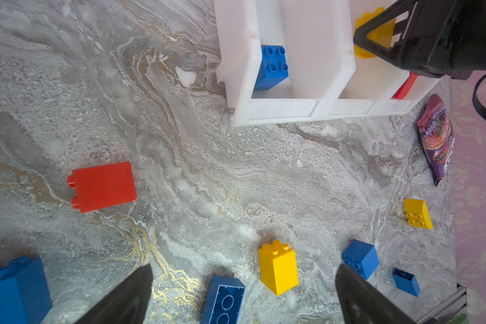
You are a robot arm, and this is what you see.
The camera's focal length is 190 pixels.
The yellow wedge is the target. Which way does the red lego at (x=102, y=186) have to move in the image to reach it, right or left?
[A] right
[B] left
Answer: A
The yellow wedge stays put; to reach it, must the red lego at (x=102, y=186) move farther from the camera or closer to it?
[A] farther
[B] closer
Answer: A
